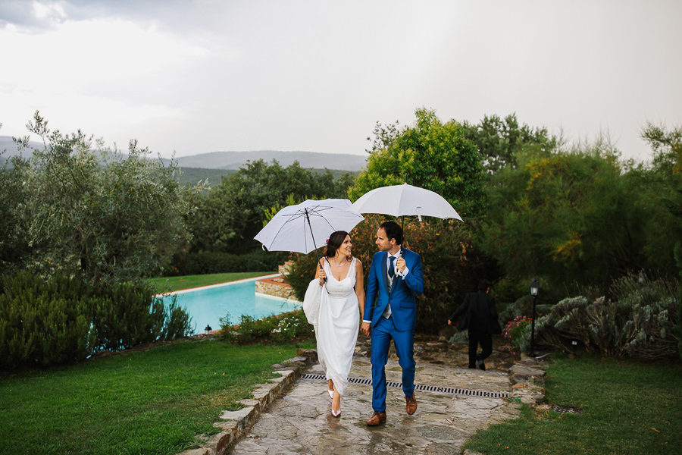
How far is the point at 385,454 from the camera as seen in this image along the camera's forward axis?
158 inches

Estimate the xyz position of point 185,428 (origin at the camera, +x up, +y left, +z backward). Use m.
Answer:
(-1.63, 1.26, -4.14)

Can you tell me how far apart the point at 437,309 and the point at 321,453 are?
8.89 metres

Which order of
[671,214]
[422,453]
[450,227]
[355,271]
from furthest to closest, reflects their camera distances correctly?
[450,227] > [671,214] > [355,271] > [422,453]

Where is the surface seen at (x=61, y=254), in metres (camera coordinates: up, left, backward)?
(-0.51, 5.35, -9.77)

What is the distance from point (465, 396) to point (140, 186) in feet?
23.8

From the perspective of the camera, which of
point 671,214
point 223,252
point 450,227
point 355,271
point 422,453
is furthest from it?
point 223,252

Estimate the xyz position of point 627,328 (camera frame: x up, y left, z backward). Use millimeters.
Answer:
(-1673, -4744, -8453)

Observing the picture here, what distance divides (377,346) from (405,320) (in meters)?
0.37

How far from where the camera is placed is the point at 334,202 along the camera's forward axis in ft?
19.9

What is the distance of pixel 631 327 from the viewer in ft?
27.6

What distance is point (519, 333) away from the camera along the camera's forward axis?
10.5 metres

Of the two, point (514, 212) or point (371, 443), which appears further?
point (514, 212)

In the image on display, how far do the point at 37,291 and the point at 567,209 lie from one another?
35.7 ft

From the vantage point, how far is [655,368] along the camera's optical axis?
7.73m

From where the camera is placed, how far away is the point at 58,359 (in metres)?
8.09

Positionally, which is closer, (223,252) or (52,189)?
(52,189)

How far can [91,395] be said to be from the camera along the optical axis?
5680 mm

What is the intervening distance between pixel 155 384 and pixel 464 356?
19.7ft

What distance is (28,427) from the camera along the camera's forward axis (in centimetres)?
448

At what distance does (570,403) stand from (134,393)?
4.85 meters

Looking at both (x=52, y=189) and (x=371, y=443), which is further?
(x=52, y=189)

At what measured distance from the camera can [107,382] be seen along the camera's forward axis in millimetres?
6418
